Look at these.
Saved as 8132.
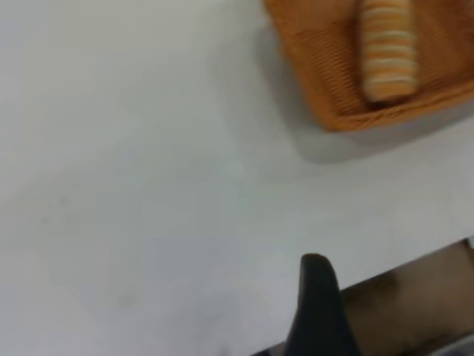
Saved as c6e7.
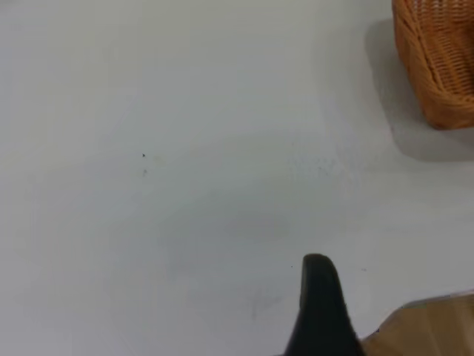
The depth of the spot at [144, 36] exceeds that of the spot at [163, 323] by 16.4 centimetres.
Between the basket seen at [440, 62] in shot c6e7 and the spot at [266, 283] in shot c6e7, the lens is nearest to the spot at [266, 283] in shot c6e7.
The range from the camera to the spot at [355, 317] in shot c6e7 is 41.2 centimetres.
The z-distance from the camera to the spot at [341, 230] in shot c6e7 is 44.9 centimetres.
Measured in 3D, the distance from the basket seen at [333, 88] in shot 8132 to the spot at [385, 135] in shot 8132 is 8.4 centimetres.
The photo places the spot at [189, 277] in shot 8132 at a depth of 48.3 centimetres.
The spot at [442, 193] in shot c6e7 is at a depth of 45.9 centimetres.
